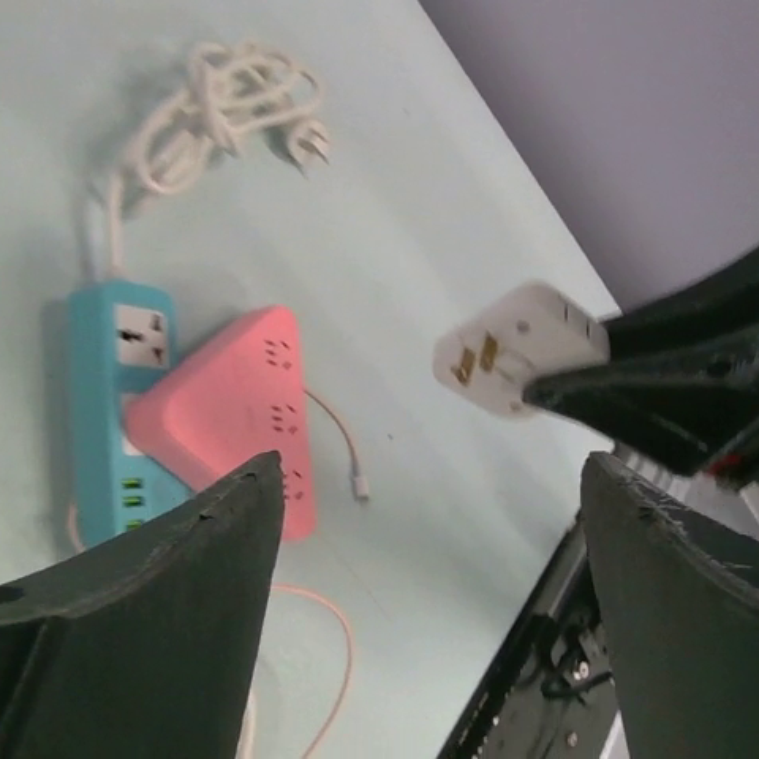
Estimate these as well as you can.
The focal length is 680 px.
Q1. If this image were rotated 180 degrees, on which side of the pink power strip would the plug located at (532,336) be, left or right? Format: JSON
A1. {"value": "left"}

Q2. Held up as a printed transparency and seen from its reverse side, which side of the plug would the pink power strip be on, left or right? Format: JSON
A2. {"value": "right"}

